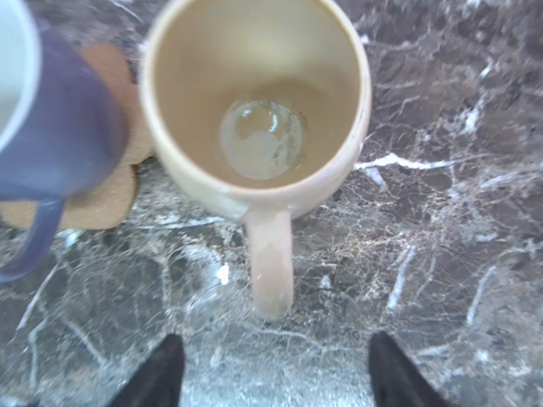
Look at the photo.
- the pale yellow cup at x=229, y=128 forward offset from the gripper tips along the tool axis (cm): 13.0
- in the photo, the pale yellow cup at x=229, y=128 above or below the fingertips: above
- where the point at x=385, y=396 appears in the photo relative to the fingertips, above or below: below
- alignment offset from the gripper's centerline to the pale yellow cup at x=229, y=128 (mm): left by 28; up by 27
